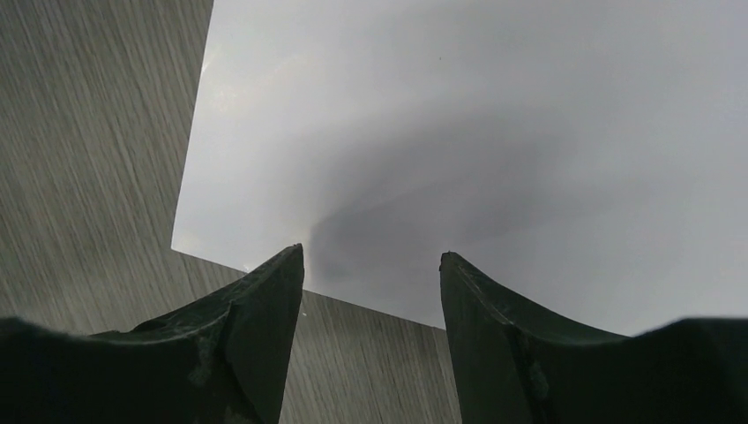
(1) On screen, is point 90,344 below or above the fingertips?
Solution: Point 90,344 appears below the fingertips in the photo.
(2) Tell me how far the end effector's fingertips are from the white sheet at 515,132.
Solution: Right now, the white sheet at 515,132 is 7.5 cm from the gripper tips.
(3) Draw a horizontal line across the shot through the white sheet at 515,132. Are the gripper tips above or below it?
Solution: The gripper tips appear below the white sheet at 515,132 in the shot.
